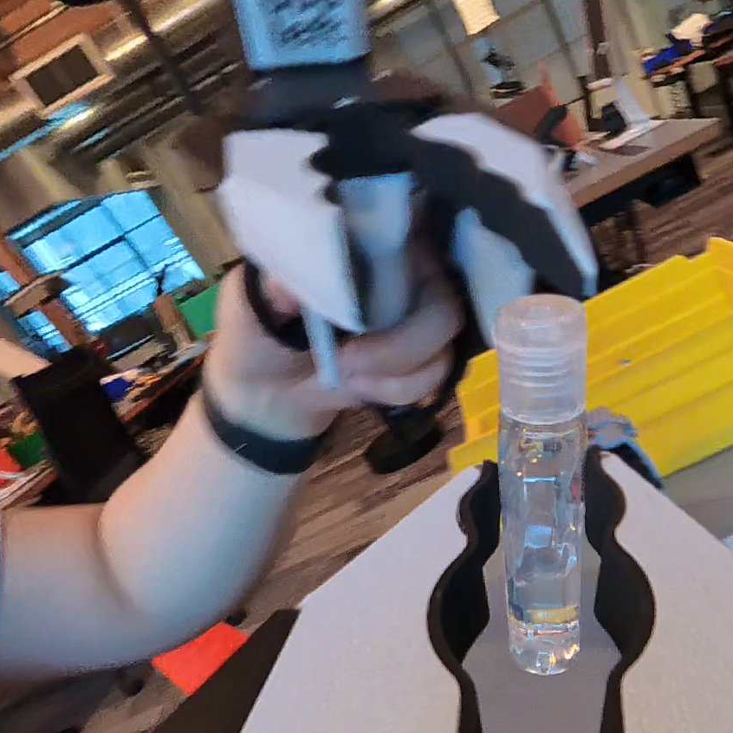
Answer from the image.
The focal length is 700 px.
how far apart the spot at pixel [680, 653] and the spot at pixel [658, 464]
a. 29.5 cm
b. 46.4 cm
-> b
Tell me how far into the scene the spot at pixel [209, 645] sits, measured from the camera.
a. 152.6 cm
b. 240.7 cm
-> a
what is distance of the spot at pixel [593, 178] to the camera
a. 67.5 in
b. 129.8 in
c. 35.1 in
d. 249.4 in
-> a
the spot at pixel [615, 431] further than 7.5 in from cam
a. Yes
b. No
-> a
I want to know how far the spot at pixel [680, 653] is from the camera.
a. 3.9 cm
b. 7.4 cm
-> b
